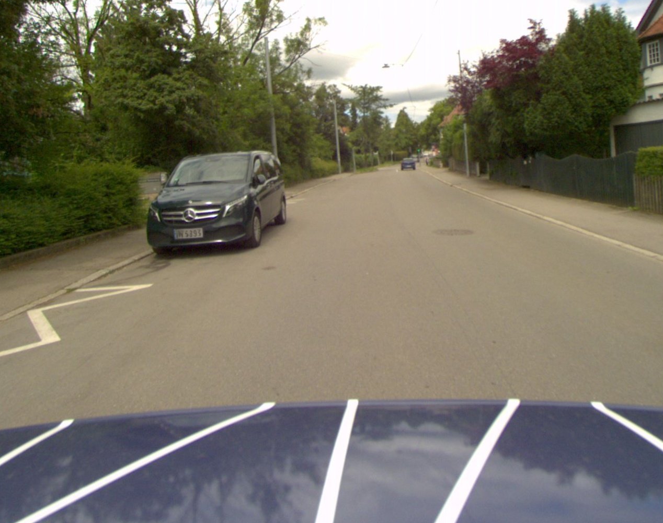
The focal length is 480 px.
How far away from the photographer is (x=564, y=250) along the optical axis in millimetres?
7874

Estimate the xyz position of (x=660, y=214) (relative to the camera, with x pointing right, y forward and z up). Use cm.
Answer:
(681, 952, 96)

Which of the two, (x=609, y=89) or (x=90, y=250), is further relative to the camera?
(x=609, y=89)

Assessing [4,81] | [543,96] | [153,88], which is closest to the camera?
[4,81]

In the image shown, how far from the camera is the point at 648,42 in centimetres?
2168

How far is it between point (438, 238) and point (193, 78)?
48.6 ft

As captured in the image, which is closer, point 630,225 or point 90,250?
point 630,225

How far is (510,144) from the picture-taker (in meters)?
18.1

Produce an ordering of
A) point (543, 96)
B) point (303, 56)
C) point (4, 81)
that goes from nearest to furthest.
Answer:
point (4, 81)
point (543, 96)
point (303, 56)

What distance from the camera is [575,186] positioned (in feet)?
44.5

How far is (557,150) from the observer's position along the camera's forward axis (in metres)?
16.4

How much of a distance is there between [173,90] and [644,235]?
1705 centimetres

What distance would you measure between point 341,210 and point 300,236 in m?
4.91

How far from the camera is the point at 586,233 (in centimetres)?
898

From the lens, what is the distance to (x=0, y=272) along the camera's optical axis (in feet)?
27.0

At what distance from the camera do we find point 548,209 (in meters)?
12.6

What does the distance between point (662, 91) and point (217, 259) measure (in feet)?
77.8

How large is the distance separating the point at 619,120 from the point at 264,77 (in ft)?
77.7

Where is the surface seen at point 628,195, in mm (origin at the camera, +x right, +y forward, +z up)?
(6986, 10737, 1536)

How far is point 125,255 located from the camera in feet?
31.9

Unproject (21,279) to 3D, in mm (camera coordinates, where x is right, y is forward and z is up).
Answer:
(-4888, 8010, -220)

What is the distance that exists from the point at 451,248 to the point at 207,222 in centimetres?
421

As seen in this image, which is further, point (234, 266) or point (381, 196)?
point (381, 196)
